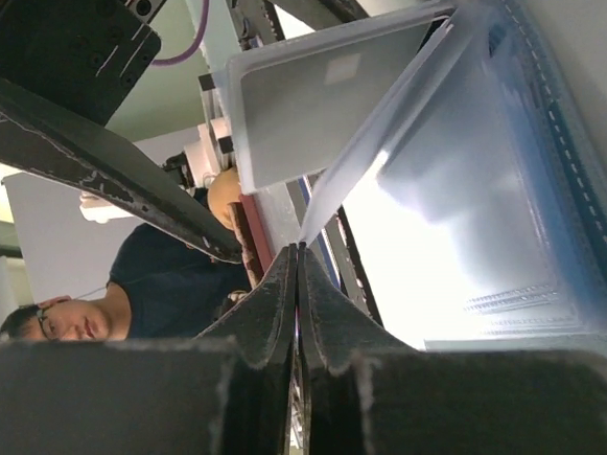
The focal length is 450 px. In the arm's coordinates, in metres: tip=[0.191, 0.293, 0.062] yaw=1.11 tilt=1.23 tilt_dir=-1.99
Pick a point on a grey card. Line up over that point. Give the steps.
Grey card: at (313, 110)
Where the gripper would land: (433, 212)
Error right in the picture ≈ -0.018 m
Error up in the picture ≈ 0.045 m
Picture right, in the arm's axes = (cos(yaw), sin(yaw)) = (cos(1.11), sin(1.11)) = (0.445, 0.896)
Picture up, in the arm's axes = (-sin(yaw), cos(yaw)) = (-0.896, 0.445)
Move = error right × picture right + error up × picture up = -0.018 × (0.445, 0.896) + 0.045 × (-0.896, 0.445) = (-0.048, 0.004) m
New position = tip + move = (0.191, 0.293) + (-0.048, 0.004) = (0.143, 0.297) m
Distance to move = √((-0.048)² + 0.004²) = 0.048 m
Already lined up (within 0.02 m)? 0.048 ≥ 0.02, so no
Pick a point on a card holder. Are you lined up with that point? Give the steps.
Card holder: at (586, 192)
Where the gripper would land: (433, 212)
Error right in the picture ≈ 0.037 m
Error up in the picture ≈ 0.056 m
Picture right, in the arm's axes = (cos(yaw), sin(yaw)) = (cos(1.11), sin(1.11)) = (0.445, 0.896)
Picture up, in the arm's axes = (-sin(yaw), cos(yaw)) = (-0.896, 0.445)
Move = error right × picture right + error up × picture up = 0.037 × (0.445, 0.896) + 0.056 × (-0.896, 0.445) = (-0.034, 0.058) m
New position = tip + move = (0.191, 0.293) + (-0.034, 0.058) = (0.157, 0.351) m
Distance to move = √((-0.034)² + 0.058²) = 0.067 m
Lined up (within 0.02 m)? 0.067 ≥ 0.02, so no
